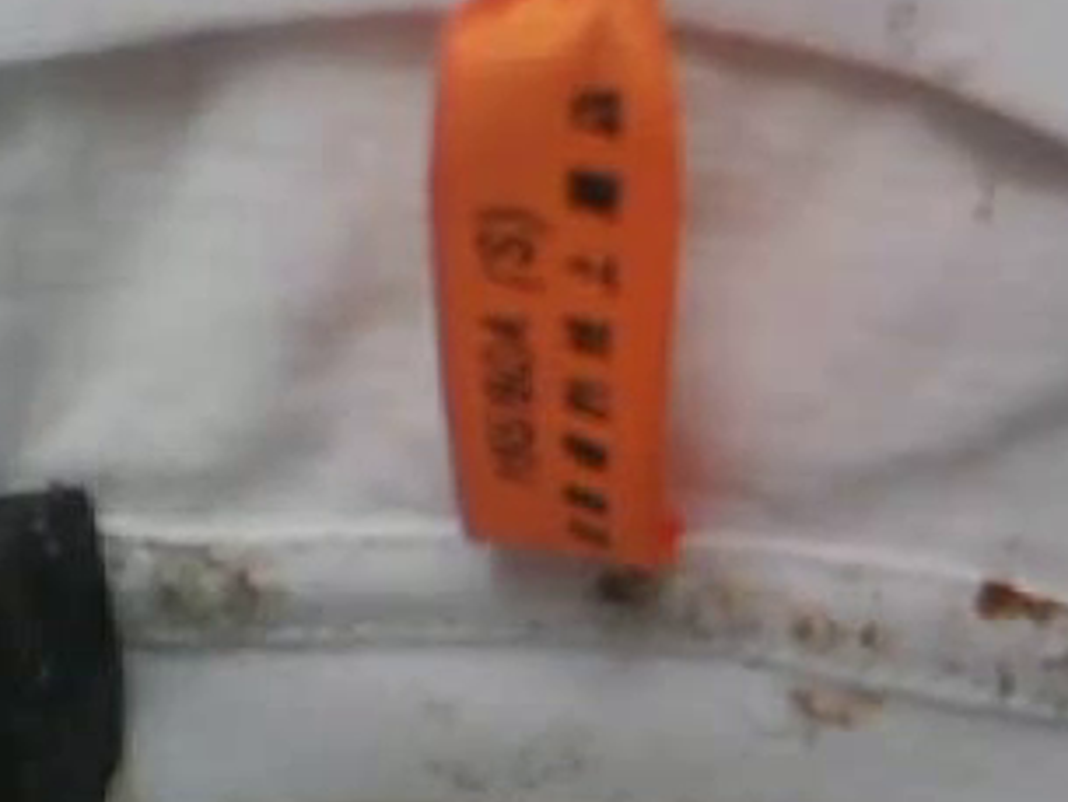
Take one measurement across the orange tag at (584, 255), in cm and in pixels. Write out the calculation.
Physical size ~ 1.6 cm
Opposite edges: (435, 255), (677, 255)
Size in the image = 677 - 435 = 242 px
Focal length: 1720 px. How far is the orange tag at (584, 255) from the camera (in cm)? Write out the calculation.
Depth = focal length * physical size / size in the image = 1720 * 1.6 / 242 = 11.4 cm
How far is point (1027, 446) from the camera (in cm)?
12.5
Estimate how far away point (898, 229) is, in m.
0.12
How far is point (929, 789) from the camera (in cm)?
13.3
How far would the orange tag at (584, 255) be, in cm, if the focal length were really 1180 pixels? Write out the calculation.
Depth = focal length * physical size / size in the image = 1180 * 1.6 / 242 = 7.8 cm
